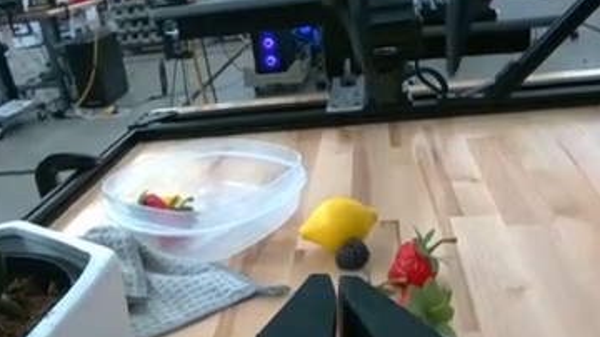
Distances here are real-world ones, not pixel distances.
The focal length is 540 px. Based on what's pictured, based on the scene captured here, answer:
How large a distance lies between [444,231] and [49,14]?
425.9 centimetres

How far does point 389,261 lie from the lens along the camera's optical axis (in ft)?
1.389

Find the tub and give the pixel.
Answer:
[199, 197]

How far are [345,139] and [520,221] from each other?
0.957 feet

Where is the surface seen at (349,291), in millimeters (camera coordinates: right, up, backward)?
(9, -22, -94)

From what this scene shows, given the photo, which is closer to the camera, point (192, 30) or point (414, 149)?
point (414, 149)

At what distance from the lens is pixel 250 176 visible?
0.603 m

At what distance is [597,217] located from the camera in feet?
1.507

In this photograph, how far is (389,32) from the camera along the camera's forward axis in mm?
703

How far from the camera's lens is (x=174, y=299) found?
39.5 centimetres

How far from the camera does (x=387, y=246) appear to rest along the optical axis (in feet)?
1.467

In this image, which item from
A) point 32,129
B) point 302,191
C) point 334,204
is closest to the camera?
point 334,204

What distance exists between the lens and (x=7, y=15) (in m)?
3.997

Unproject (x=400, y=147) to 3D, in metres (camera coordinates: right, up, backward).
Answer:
(0.122, 0.024, -0.665)

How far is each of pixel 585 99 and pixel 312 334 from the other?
2.535 feet

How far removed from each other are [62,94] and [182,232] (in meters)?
3.987

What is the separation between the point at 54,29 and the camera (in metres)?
4.008

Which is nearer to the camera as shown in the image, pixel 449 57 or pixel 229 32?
pixel 449 57
